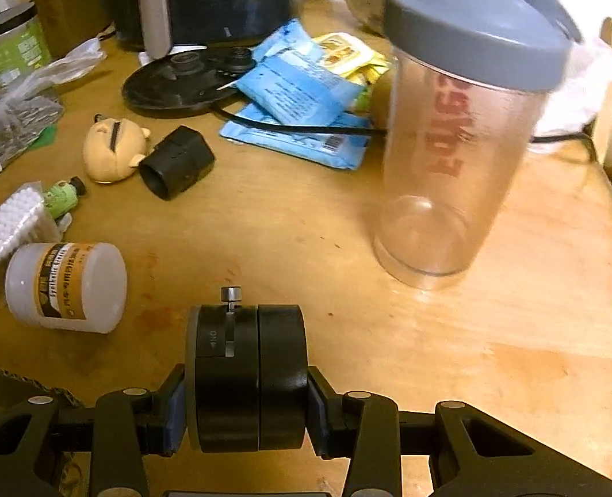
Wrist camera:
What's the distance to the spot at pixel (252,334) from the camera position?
0.12 m
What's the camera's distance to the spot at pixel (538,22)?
0.12 m
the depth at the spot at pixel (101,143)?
0.26 m
